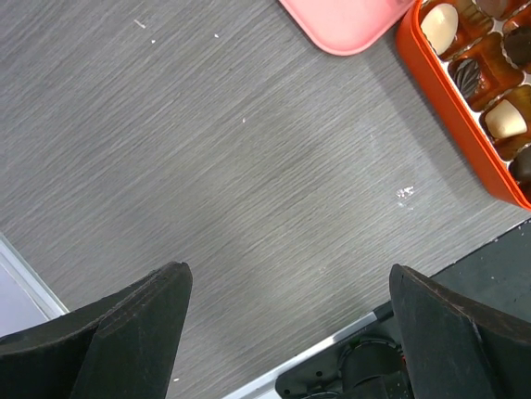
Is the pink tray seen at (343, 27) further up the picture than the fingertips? Yes.
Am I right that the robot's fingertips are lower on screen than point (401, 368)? No.
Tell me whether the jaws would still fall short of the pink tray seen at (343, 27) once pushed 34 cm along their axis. No.
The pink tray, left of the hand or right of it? Right.
